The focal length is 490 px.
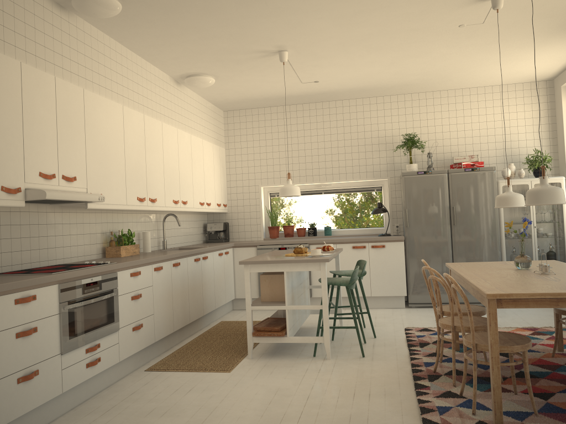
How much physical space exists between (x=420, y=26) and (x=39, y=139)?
332 centimetres

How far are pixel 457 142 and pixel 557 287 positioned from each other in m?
4.31

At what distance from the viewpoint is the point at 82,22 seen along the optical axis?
3.94 metres

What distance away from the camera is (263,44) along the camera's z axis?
4706 mm

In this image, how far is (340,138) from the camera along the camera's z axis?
7030 mm

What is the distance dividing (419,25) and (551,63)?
7.64 ft

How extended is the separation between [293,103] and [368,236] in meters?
2.19

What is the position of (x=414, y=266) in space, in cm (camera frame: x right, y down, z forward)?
(169, 75, 629)

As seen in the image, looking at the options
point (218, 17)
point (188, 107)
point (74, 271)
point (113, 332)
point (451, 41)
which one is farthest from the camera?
point (188, 107)

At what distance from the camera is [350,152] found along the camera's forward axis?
7.00 meters

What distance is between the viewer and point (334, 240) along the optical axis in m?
6.43

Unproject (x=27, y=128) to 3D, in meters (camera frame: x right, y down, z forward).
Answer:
(-1.69, -0.53, 3.25)

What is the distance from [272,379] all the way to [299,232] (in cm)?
353

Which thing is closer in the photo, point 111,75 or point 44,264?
point 44,264

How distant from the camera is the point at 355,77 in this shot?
19.4 feet

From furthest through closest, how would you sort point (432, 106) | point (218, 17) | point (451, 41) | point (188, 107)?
point (432, 106)
point (188, 107)
point (451, 41)
point (218, 17)

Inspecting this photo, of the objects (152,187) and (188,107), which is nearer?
(152,187)

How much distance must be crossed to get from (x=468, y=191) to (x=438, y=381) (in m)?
3.32

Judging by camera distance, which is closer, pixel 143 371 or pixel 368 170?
pixel 143 371

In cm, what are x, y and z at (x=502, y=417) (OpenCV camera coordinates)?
(119, 114, 267)

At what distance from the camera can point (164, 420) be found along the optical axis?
303 centimetres

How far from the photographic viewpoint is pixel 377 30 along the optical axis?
446 cm

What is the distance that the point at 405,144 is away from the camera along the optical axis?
6.40 metres
